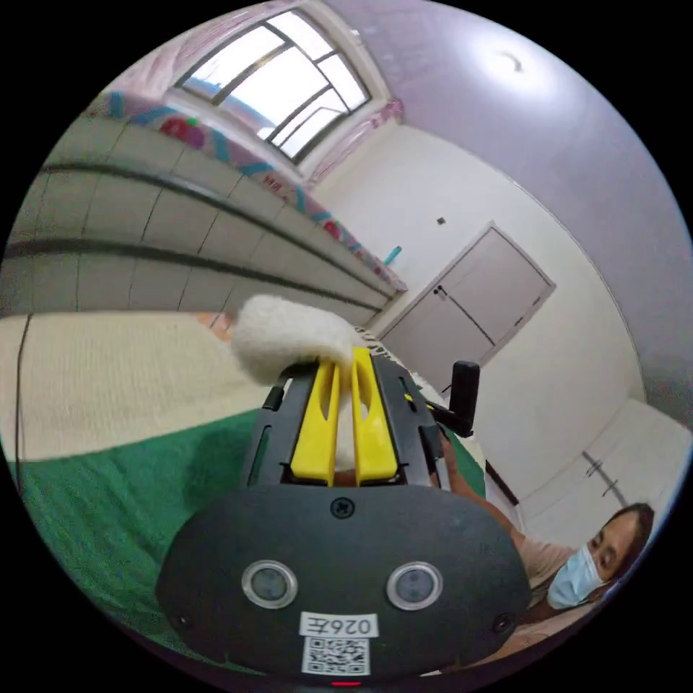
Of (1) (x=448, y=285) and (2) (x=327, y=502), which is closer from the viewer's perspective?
(2) (x=327, y=502)

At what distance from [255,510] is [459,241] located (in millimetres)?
2859

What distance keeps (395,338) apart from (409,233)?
1.423 m

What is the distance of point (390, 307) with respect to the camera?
2546 millimetres

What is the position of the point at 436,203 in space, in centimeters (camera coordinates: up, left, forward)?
(199.3, -116.2, 212.7)

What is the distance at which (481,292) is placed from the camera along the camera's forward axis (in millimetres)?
2042

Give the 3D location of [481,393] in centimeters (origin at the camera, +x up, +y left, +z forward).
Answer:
(-47.1, -153.4, 204.1)

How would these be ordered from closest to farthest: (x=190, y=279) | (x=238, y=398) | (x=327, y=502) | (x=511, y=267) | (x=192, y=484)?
(x=327, y=502)
(x=192, y=484)
(x=238, y=398)
(x=190, y=279)
(x=511, y=267)

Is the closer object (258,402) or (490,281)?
(258,402)

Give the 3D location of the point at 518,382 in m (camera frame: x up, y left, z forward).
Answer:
(-0.345, -1.968, 1.851)

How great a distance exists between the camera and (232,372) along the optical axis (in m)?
0.325

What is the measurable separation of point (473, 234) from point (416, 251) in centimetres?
78.9

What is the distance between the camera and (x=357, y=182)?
8.350 ft

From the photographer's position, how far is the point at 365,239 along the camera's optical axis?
2.590m

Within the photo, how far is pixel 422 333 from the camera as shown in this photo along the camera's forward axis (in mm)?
2404

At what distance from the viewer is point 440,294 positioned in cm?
225.7

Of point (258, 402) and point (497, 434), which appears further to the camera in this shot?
point (497, 434)

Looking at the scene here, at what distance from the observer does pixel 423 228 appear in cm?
225.2

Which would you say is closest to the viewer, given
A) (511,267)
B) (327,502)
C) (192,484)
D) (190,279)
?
(327,502)

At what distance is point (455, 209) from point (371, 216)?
1.172 meters

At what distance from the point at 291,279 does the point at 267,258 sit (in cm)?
23.2

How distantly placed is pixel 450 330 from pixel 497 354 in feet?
2.084

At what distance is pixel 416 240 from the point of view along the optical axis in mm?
2310
